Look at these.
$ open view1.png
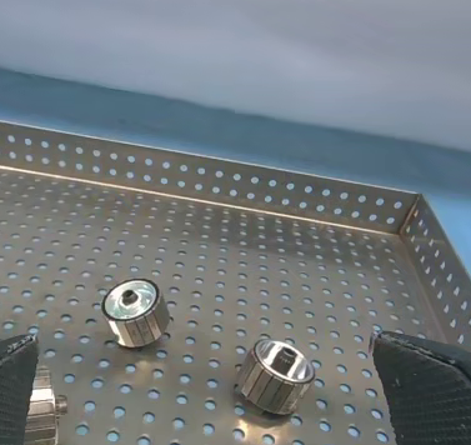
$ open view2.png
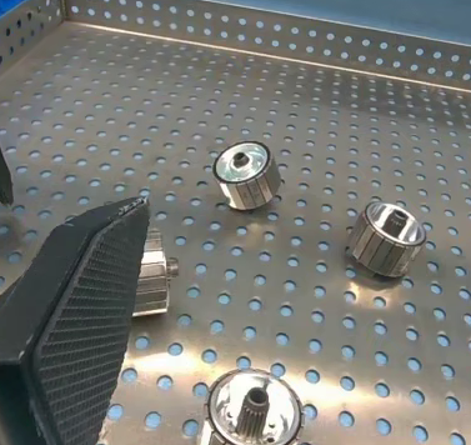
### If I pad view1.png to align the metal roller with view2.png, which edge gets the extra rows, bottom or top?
Bottom

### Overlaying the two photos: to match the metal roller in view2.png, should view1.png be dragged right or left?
Right

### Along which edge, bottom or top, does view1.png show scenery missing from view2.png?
Top

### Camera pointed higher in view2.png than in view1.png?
No

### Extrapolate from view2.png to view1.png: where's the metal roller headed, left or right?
Left

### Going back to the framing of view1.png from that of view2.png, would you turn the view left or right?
Right

